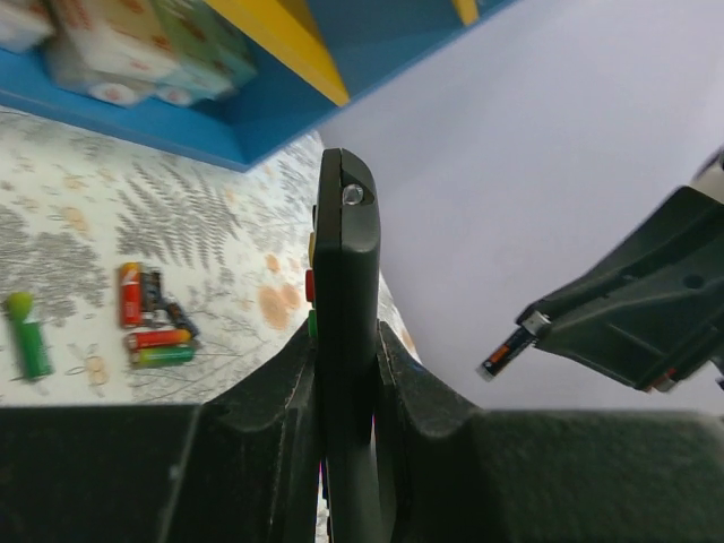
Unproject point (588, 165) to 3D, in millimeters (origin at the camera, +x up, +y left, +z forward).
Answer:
(174, -373, 696)

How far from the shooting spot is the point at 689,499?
0.030 meters

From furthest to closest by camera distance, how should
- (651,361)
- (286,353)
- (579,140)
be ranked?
(579,140)
(651,361)
(286,353)

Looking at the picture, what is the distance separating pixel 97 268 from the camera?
0.886ft

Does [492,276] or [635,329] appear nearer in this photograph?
[635,329]

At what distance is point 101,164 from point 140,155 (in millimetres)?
45

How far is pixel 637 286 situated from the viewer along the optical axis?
0.703 feet

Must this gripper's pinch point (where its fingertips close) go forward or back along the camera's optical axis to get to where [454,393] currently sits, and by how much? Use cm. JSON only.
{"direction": "back", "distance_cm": 6.5}

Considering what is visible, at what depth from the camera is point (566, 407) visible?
0.741 meters

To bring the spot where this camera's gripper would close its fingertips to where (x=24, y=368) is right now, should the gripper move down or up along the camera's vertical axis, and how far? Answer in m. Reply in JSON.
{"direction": "down", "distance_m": 0.026}

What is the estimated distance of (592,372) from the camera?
72.2 cm

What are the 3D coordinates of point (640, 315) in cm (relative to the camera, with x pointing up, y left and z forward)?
(-2.0, -14.4, 21.9)

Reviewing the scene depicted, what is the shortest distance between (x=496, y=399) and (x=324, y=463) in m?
0.738

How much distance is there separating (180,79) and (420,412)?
361 mm

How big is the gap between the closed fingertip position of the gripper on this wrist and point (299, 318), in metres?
0.317

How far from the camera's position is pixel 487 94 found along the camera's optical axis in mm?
740

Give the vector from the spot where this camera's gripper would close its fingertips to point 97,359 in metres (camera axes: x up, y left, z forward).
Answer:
(-0.029, 0.141, 0.096)

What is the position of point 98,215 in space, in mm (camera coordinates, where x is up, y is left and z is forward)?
(39, 166, 288)

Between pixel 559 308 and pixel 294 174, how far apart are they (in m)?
0.468

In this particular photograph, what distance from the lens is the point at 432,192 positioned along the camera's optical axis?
2.573ft

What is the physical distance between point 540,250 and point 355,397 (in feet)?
2.315

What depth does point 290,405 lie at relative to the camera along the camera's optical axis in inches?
3.04

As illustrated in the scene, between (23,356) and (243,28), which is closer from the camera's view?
(23,356)

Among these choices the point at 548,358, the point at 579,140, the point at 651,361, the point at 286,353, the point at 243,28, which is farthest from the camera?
the point at 548,358

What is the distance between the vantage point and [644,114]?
2.179 feet

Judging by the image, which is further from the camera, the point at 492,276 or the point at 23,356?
the point at 492,276

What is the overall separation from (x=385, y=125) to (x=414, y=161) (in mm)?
87
